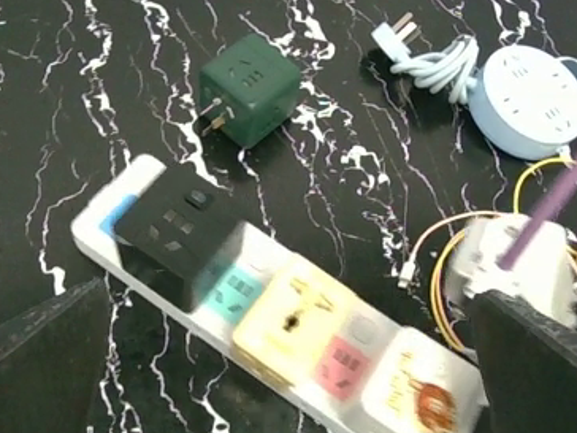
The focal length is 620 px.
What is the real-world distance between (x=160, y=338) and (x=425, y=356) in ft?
0.578

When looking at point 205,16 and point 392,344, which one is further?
point 205,16

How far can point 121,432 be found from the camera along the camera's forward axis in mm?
382

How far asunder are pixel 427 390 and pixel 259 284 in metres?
0.125

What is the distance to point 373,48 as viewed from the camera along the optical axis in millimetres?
562

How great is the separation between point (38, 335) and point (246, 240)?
303 millimetres

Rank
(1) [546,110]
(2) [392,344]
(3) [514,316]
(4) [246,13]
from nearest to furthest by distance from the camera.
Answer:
(3) [514,316]
(2) [392,344]
(1) [546,110]
(4) [246,13]

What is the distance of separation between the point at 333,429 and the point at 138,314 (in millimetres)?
149

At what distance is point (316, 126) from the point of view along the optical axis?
0.513 metres

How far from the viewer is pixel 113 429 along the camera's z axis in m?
0.383

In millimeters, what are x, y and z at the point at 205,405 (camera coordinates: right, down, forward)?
(-53, 121, 397)

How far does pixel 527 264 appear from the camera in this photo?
10.85 inches

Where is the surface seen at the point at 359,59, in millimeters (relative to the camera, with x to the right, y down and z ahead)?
(63, -140, 554)

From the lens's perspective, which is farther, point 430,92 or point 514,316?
point 430,92

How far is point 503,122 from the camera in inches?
19.86

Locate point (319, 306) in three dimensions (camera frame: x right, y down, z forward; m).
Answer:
(0.018, 0.053, 0.363)

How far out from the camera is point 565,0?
635mm

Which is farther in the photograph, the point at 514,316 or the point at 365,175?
the point at 365,175

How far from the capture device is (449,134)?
20.88 inches

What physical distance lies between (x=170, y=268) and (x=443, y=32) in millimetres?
379

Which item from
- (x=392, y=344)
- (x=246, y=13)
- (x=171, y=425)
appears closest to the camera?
(x=392, y=344)

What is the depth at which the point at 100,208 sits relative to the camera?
0.424m

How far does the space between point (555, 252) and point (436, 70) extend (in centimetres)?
26.6
